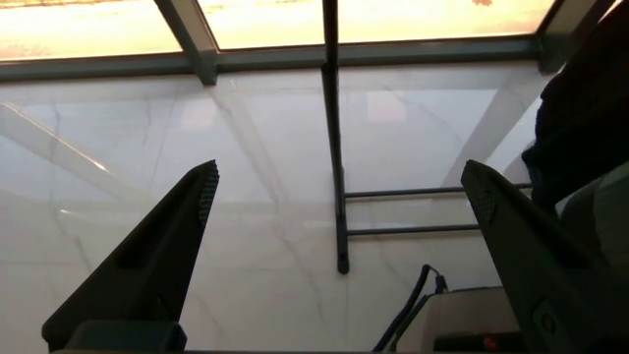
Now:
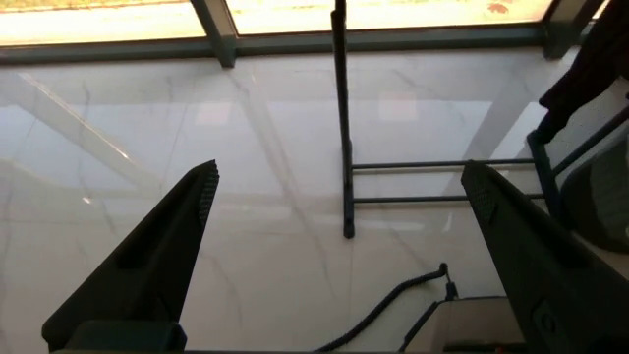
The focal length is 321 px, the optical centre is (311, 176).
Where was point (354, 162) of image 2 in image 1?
[346, 190]
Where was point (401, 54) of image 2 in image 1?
[392, 69]
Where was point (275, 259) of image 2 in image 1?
[267, 295]
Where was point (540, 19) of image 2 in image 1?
[534, 31]
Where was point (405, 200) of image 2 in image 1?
[399, 229]
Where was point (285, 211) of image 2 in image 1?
[275, 243]
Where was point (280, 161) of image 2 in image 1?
[268, 189]
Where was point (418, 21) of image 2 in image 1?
[409, 33]
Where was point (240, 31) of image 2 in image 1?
[221, 46]
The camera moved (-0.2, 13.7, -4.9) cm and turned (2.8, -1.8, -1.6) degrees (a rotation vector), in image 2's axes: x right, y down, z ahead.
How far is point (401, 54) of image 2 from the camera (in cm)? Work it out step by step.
In image 1: (392, 69)
Lens distortion: small
Corrected for the turn = (392, 69) rotated by (-2.8, 1.8, 1.6) degrees = (404, 88)
Disparity in y = 88 - 54 = 34 px
Pixels from centre = 88 - 176 = -88 px
Depth = (focal length × move down - pixels from centre × move ahead) / disparity = (321 × 13.7 - (-88) × (-4.9)) / 34 = (4397.7 - 431.2) / 34 = 3966.5 / 34 = 116.7 cm
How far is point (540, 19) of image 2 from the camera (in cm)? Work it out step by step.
In image 1: (534, 31)
Lens distortion: small
Corrected for the turn = (534, 31) rotated by (-2.8, 1.8, 1.6) degrees = (548, 53)
Disparity in y = 53 - 19 = 34 px
Pixels from centre = 53 - 176 = -123 px
Depth = (focal length × move down - pixels from centre × move ahead) / disparity = (321 × 13.7 - (-123) × (-4.9)) / 34 = (4397.7 - 602.7) / 34 = 3795 / 34 = 111.6 cm
